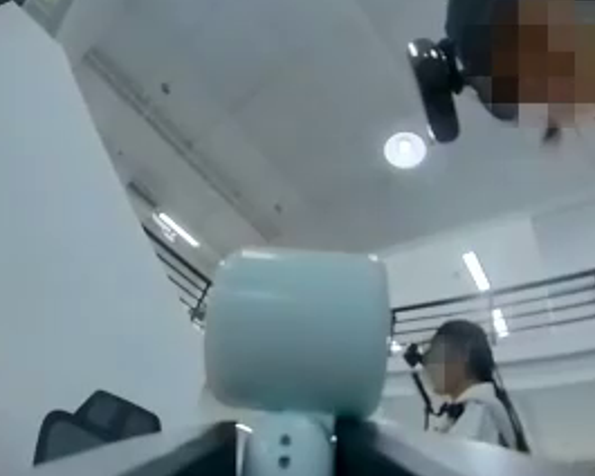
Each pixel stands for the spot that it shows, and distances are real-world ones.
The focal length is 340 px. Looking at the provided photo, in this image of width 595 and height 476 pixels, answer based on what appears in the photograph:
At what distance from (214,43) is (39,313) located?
3832 mm

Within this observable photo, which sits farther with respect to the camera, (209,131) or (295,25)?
(209,131)

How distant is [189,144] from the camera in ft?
17.371

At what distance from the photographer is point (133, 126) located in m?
5.195

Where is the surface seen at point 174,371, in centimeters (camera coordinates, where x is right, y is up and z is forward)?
(-104.8, -114.4, 265.4)

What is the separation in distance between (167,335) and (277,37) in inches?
142.52

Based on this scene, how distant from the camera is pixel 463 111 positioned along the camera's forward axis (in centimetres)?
388.7

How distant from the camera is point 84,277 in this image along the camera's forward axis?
220.7 centimetres

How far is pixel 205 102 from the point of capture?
469.9 cm

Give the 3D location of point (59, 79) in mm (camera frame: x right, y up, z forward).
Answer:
(-1954, 1366, 2334)

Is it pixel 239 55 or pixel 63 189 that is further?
pixel 239 55

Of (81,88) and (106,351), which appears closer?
(106,351)

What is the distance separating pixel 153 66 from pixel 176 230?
10.231 ft

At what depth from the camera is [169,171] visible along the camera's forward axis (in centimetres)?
568.9

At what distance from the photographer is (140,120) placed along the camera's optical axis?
508.0cm

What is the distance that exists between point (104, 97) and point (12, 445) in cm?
516.6

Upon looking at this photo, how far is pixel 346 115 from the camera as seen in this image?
4382mm
